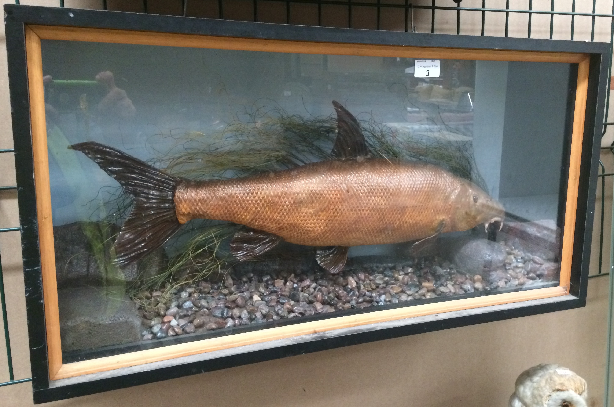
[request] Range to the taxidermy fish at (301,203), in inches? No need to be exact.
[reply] That's 39 inches.
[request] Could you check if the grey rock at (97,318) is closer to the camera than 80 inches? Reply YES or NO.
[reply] YES
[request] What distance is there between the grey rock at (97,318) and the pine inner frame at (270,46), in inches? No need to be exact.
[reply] Somewhere around 20 inches.
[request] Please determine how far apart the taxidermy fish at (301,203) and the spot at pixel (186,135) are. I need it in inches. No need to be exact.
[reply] Around 9 inches, point to point.
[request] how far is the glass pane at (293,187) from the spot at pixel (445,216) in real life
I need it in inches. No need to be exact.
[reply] I'd say 12 inches.
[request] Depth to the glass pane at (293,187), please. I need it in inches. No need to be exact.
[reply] Roughly 39 inches from the viewpoint.
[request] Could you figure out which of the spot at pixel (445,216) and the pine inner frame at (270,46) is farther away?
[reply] I think the spot at pixel (445,216).
